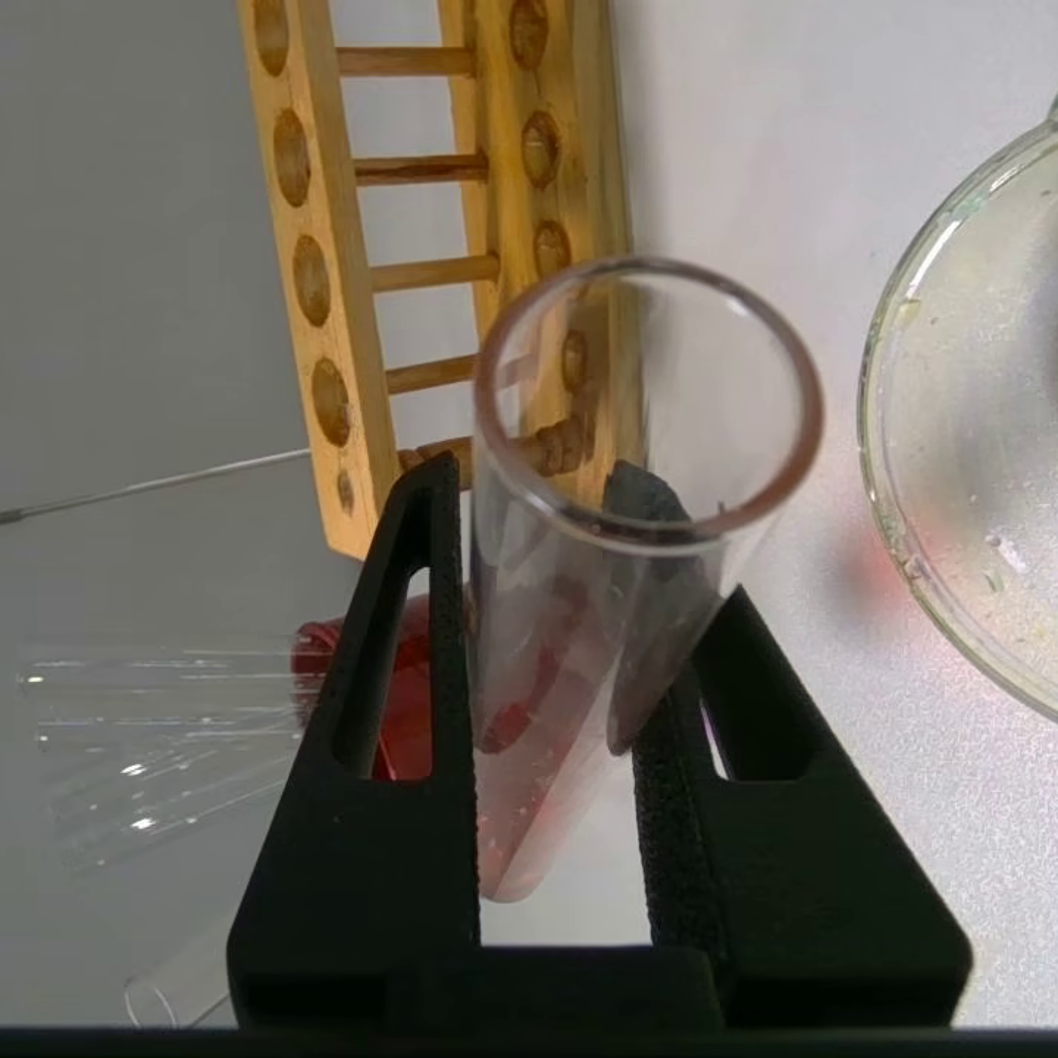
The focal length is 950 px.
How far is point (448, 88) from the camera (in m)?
0.29
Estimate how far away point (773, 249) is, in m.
0.22
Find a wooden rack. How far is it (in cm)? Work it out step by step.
Position in the image: (523, 56)
Edges: (284, 279), (628, 248)
Span in the image = √((628 − 284)² + (279 − 248)²) = 345 px
Physical span ≈ 9.3 cm
Distance = focal length × physical span / span in the image = 950 × 9.3 / 345 = 25.6 cm
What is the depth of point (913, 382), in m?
0.16
